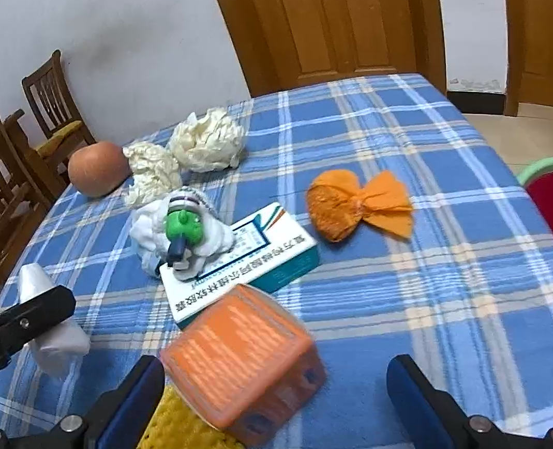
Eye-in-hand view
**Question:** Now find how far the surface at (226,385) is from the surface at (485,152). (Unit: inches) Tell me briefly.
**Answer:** Best guess: 10.1 inches.

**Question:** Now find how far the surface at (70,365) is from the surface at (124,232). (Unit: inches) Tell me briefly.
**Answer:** Best guess: 6.1 inches.

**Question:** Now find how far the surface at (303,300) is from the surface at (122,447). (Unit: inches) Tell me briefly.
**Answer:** Best guess: 4.8 inches.

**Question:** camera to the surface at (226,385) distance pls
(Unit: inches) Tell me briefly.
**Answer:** Approximately 3.9 inches.

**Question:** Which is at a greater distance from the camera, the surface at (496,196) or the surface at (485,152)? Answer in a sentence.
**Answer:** That's the surface at (485,152).

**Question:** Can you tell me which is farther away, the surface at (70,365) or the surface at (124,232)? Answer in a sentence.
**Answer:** The surface at (124,232) is the more distant one.

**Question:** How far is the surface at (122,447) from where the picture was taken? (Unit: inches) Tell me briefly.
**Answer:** Depth: 2.5 inches.

